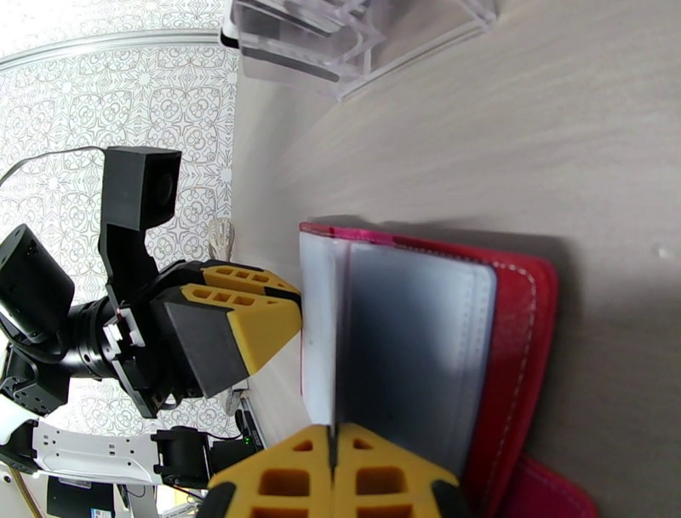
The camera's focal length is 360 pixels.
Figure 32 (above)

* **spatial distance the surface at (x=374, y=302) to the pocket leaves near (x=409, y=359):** 0.022 metres
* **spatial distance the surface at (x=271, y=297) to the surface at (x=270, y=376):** 0.176 metres
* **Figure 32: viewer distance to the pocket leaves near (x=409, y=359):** 0.091 metres
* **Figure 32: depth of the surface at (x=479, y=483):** 0.064 metres
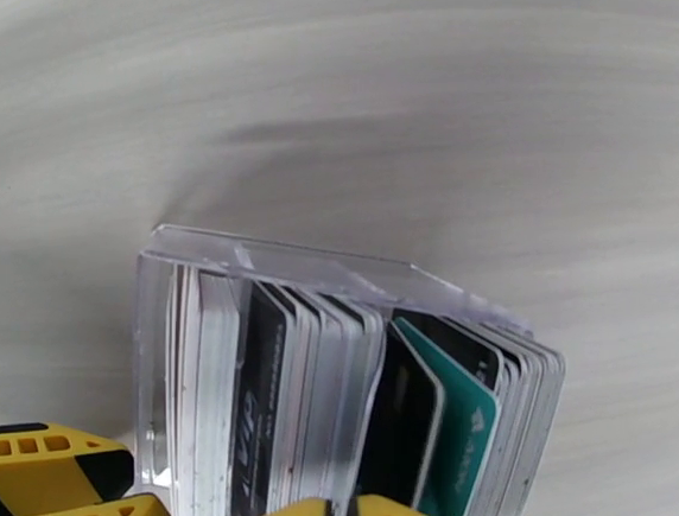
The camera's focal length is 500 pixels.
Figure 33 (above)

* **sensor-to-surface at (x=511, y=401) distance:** 0.089 metres
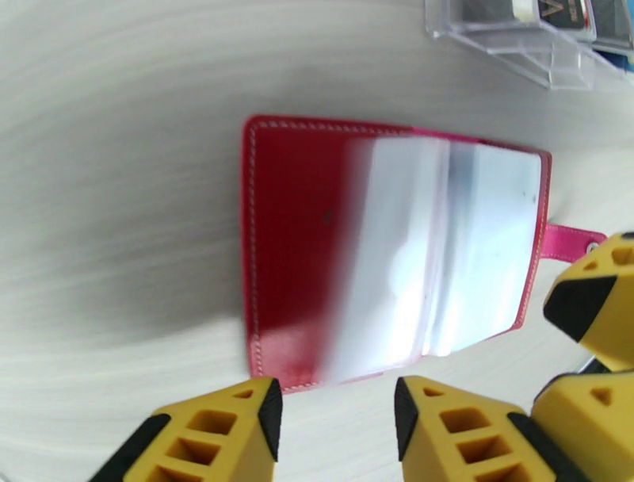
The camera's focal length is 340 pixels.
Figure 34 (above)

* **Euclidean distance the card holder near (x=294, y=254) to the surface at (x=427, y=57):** 0.094 metres
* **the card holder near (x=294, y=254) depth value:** 0.110 metres
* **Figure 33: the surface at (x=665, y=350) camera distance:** 0.160 metres
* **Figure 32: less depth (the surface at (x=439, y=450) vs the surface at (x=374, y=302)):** the surface at (x=439, y=450)
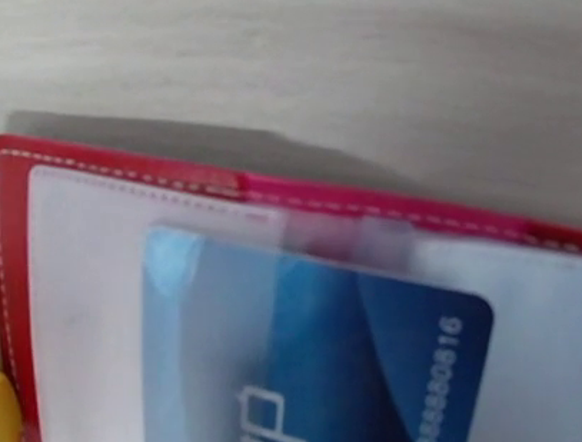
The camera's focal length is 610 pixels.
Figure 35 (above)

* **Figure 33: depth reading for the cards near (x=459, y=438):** 0.090 metres
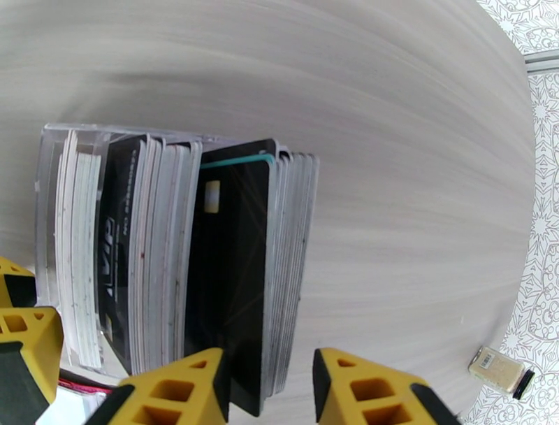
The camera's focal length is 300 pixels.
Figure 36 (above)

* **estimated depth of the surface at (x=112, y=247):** 0.094 metres
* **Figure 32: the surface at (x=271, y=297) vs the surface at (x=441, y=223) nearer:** the surface at (x=441, y=223)
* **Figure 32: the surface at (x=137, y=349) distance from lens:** 0.158 metres
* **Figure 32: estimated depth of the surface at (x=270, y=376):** 0.328 metres
